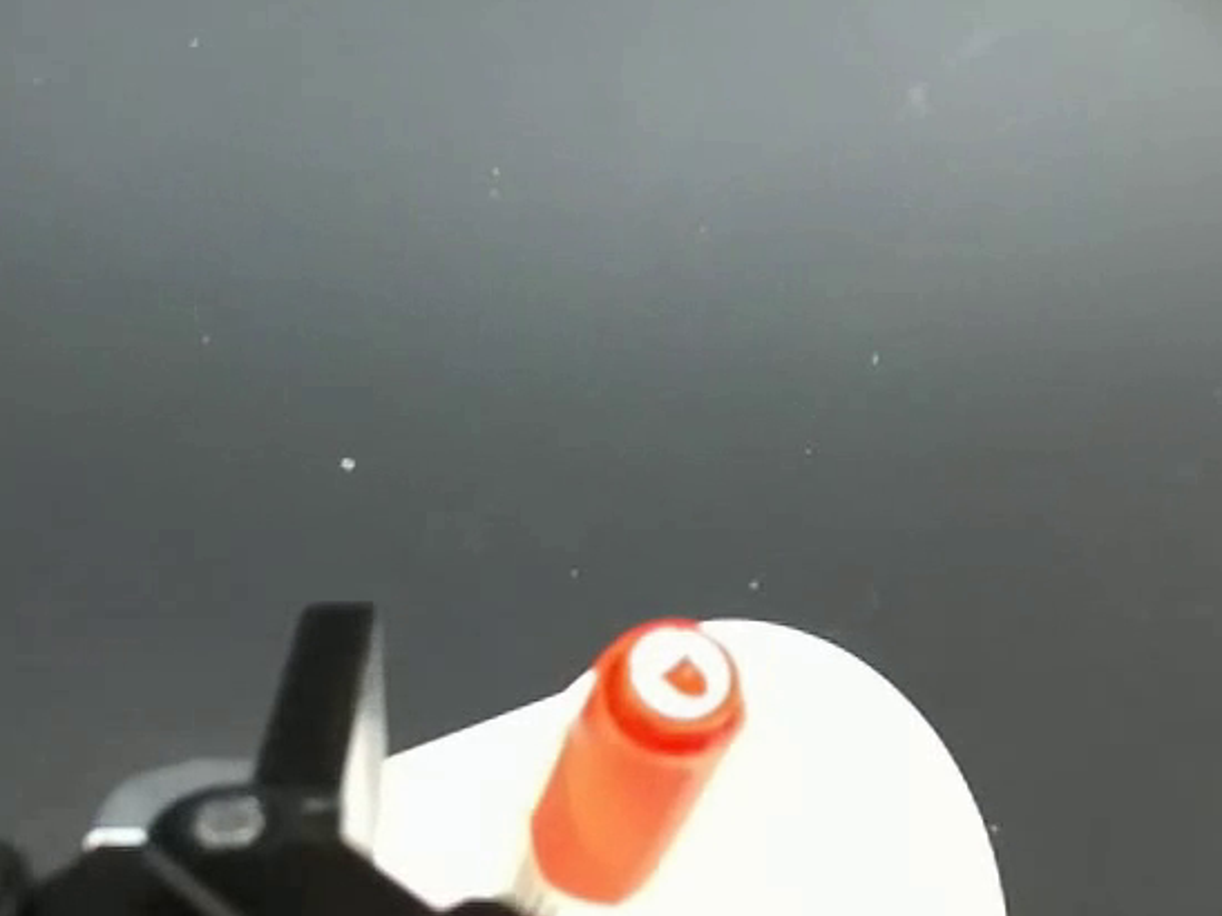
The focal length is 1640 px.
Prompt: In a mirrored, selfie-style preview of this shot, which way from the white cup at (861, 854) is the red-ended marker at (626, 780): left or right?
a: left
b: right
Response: b

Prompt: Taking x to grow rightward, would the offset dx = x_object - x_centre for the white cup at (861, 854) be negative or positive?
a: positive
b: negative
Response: a

